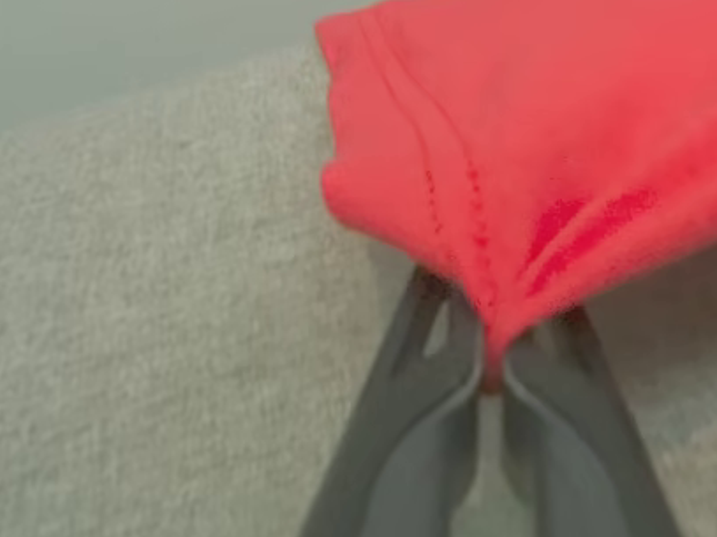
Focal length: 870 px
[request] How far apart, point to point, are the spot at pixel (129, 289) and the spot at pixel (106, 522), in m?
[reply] 0.048
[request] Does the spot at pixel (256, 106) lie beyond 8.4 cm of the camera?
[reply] Yes.
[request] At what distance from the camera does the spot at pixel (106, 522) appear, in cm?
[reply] 13.7
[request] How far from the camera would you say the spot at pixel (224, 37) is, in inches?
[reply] 19.8
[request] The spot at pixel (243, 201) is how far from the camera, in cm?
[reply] 17.9
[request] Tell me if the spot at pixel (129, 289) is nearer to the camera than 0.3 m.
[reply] Yes.
